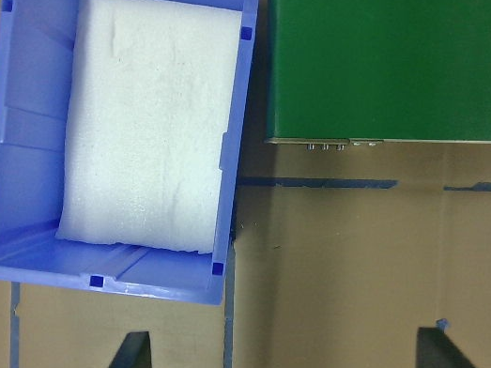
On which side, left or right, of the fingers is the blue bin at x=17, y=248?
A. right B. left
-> B
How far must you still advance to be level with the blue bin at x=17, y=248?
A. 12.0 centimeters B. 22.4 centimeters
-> B
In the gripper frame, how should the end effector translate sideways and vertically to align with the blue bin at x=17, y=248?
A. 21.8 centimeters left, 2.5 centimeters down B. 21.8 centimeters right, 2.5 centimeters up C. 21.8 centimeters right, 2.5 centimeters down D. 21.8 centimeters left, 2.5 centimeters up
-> A
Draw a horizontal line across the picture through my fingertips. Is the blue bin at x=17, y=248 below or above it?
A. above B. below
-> A
